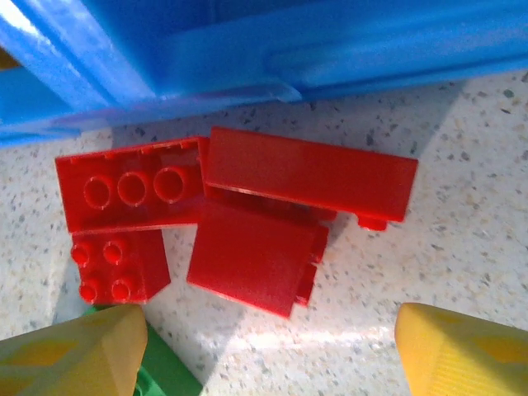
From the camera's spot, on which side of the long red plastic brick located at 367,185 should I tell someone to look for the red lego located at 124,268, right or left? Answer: left
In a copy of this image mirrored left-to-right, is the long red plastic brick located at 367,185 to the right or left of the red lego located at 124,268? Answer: left
